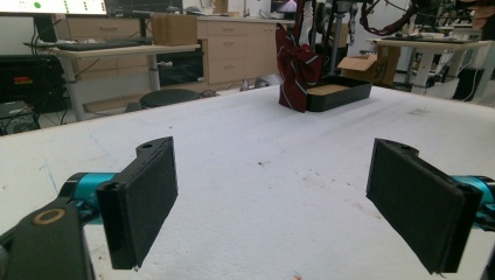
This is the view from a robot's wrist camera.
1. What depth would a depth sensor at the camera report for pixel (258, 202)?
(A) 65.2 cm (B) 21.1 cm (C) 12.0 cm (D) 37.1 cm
B
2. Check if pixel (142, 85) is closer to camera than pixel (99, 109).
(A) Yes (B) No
A
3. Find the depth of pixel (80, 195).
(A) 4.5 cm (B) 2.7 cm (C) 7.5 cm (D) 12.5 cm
C
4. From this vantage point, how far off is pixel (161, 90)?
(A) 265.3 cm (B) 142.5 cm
B
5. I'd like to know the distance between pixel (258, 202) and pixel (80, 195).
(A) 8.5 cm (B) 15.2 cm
B
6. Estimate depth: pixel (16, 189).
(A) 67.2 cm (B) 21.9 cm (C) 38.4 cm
B
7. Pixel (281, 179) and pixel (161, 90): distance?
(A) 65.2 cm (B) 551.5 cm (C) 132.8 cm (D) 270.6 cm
C
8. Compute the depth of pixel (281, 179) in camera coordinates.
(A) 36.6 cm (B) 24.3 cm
B
